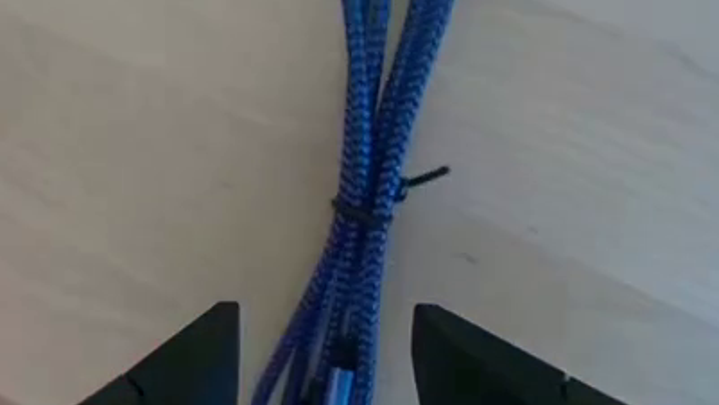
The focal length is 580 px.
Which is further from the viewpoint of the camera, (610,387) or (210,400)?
(610,387)

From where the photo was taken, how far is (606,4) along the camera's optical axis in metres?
0.13

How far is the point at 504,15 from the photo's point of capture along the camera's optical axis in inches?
5.18

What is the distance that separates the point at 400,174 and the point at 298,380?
54mm

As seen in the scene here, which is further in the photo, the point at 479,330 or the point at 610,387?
the point at 610,387

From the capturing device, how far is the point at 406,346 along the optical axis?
0.461 feet

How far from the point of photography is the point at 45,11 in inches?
5.22

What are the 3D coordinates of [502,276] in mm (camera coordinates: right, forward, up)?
(32, 138, -17)

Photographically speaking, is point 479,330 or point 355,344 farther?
point 355,344

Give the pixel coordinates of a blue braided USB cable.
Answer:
[366,178]

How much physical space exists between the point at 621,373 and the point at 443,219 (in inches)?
2.12

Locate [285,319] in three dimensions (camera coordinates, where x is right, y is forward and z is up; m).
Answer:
(-0.018, 0.141, -0.029)

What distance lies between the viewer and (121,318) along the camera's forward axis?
0.14 metres

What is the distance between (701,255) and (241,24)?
0.11 m

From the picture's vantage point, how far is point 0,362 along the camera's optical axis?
5.63 inches

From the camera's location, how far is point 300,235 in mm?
138

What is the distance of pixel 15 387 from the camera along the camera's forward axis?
14.4cm

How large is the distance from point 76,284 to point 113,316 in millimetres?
13
